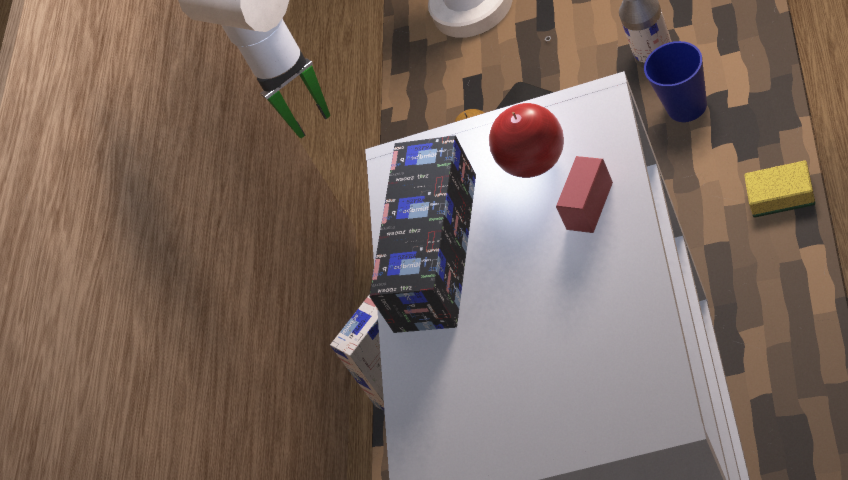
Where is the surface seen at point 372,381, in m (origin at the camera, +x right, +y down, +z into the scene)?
(-0.069, 0.190, 2.047)

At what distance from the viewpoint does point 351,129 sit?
334.4cm

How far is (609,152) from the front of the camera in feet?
5.401

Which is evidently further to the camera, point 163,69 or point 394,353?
point 163,69

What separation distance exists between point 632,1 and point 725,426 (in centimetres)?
74.7

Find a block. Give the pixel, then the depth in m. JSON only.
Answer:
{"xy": [584, 194], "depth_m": 1.568}

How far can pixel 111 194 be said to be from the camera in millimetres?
2155

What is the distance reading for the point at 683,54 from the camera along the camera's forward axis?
221.7 centimetres

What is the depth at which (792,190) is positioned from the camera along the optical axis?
206.5cm

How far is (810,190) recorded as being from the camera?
80.95 inches

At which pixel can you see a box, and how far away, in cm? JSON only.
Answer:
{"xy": [424, 235], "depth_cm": 157.1}

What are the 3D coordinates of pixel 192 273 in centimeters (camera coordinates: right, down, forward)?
(-35.8, 5.2, 235.9)

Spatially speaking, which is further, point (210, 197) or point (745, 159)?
point (210, 197)

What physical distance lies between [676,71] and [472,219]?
704mm

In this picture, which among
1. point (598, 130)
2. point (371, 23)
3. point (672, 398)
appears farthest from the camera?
point (371, 23)

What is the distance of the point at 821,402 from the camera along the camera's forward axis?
1907 millimetres

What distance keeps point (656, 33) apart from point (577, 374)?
2.985 feet

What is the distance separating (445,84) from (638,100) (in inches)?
13.08

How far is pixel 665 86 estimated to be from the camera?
216.5 cm
